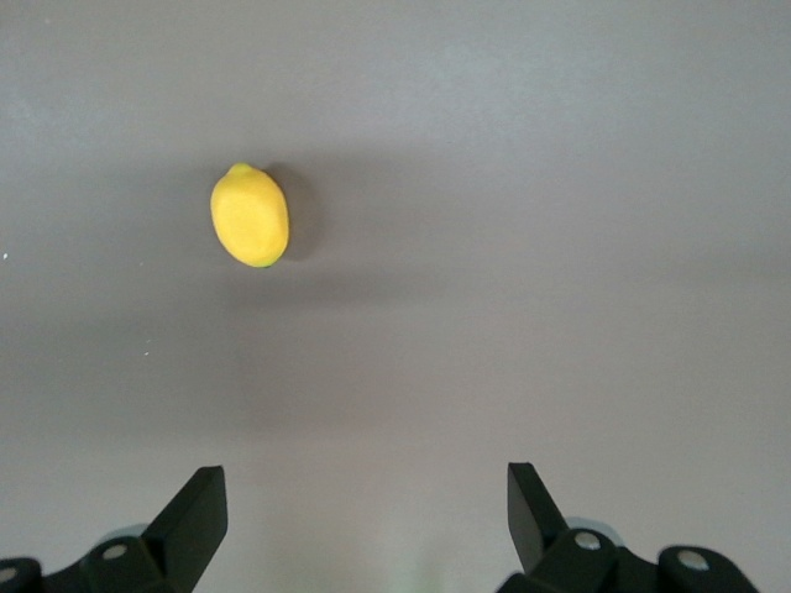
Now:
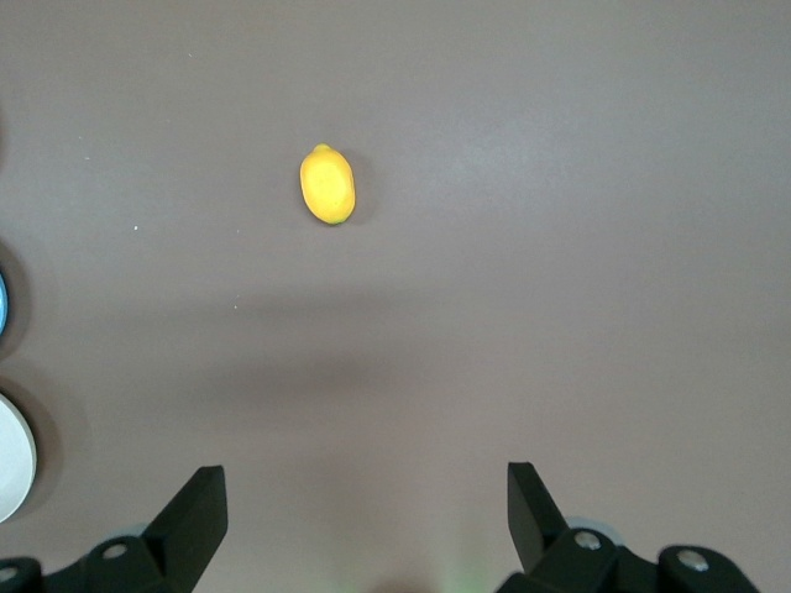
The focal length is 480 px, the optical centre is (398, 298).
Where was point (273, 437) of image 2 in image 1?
hidden
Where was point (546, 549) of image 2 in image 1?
on the gripper
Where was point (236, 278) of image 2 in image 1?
[150, 321]
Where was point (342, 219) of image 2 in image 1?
[273, 260]
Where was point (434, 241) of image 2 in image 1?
[394, 278]
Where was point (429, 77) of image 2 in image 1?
[385, 64]
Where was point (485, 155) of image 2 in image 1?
[459, 171]
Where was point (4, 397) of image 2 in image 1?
out of view
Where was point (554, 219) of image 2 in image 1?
[545, 252]
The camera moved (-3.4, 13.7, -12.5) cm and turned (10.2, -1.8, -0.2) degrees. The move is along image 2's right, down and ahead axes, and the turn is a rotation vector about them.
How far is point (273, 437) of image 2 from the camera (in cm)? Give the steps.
Same point in image 1: hidden, so can't triangulate
Depth by eye: about 65.3 cm
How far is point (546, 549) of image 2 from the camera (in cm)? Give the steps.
Same point in image 1: it moves with the camera, so can't triangulate
Depth by eye: about 11.3 cm
